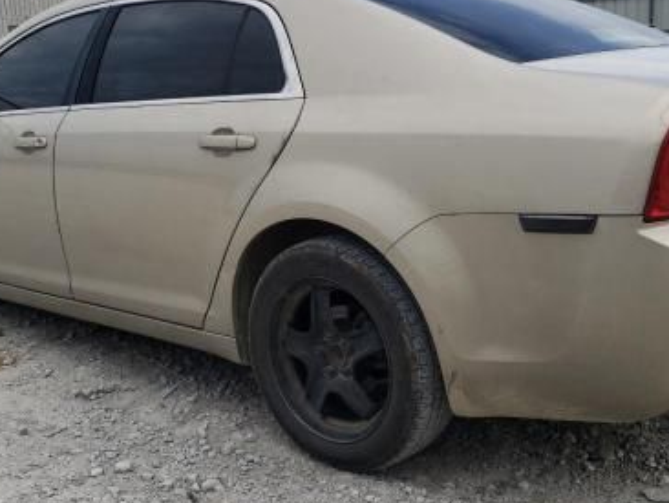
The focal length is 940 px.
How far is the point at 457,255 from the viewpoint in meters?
2.48

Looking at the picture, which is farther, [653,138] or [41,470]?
[41,470]

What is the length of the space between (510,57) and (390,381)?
3.19ft

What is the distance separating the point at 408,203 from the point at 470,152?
0.23m

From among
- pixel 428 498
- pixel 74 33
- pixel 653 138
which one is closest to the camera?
pixel 653 138

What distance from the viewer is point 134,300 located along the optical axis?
136 inches

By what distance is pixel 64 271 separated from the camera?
3.74 metres

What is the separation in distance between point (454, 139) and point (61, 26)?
2.13 m

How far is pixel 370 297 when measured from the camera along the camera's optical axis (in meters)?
2.66

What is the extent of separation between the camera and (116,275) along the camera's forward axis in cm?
349

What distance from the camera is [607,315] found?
230 centimetres

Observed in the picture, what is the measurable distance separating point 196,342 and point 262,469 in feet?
1.82

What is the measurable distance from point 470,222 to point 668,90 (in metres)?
0.57

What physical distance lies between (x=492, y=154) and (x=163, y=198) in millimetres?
1278

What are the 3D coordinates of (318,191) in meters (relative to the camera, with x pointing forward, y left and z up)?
(2.74, 0.05, 0.17)

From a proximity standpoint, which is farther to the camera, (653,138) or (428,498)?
(428,498)

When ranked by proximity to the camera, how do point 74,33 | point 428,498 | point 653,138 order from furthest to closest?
point 74,33
point 428,498
point 653,138

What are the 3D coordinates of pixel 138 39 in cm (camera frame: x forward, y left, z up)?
(352, 73, 79)

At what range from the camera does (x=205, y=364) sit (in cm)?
388

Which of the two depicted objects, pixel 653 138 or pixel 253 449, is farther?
pixel 253 449

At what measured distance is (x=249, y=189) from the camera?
9.66ft

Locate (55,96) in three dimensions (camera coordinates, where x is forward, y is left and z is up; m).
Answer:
(3.81, 1.13, 0.63)

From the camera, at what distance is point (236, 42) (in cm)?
316
